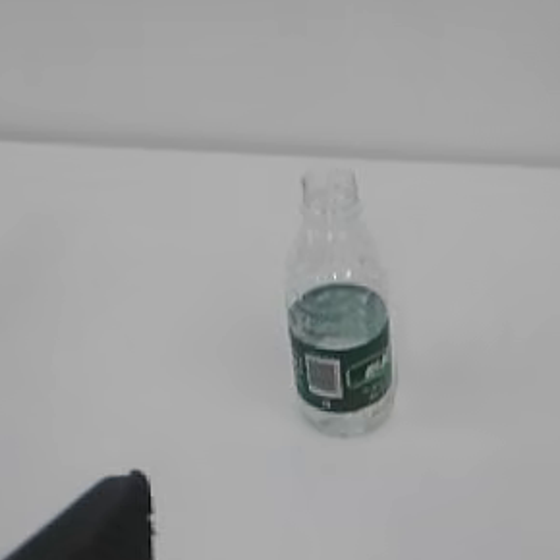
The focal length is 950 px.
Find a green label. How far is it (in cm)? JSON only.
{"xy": [335, 379], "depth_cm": 54.1}
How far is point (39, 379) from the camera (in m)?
0.61
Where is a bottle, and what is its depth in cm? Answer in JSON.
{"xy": [335, 279], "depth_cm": 51.8}
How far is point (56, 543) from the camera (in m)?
0.10
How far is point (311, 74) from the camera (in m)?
0.80
